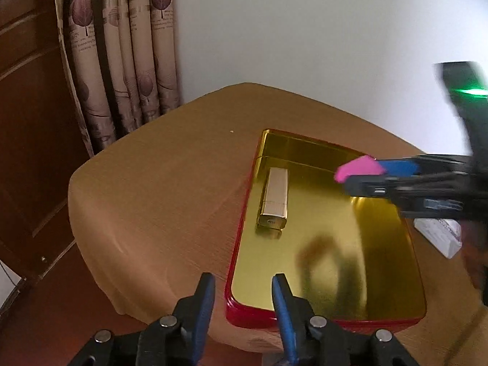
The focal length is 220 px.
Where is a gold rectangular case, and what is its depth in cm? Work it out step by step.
Position in the image: (275, 198)
Edge pixels: (262, 196), (287, 200)
Size in the image = √((287 - 262)² + (200 - 196)²) = 25 px
Actual size ≈ 2.9 cm
Depth = focal length · actual size / size in the image = 220 · 2.9 / 25 = 25.5 cm
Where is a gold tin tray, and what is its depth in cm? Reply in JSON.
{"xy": [384, 288], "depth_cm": 20.3}
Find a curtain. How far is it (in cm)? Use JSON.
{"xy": [120, 60], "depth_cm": 54.2}
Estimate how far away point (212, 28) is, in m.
0.567
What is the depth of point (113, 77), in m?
0.570
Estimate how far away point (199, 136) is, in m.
0.400
